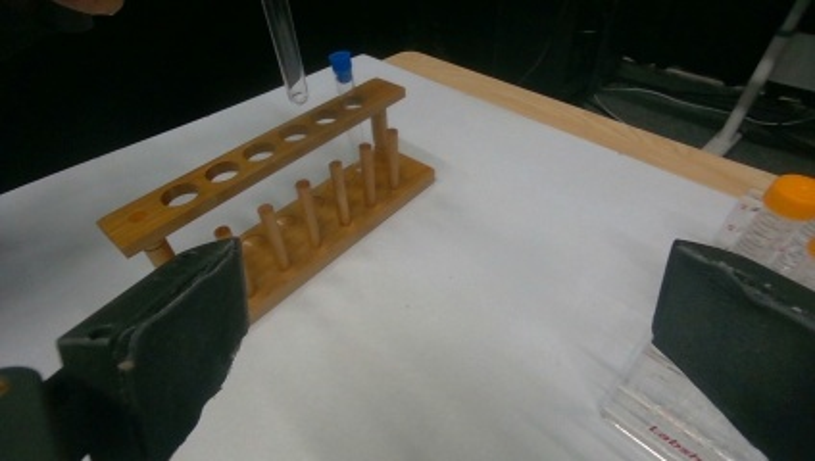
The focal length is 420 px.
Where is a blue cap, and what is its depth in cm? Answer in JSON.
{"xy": [341, 56], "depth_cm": 31.3}
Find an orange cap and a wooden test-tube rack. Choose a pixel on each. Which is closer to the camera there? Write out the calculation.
Orange cap: pixel (790, 193), depth: about 18.6 cm
Wooden test-tube rack: pixel (304, 233), depth: about 32.9 cm
Comparison: 18.6 < 32.9
Answer: orange cap
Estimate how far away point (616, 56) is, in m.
1.75
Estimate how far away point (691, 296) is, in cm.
7.7
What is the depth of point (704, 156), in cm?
44.5
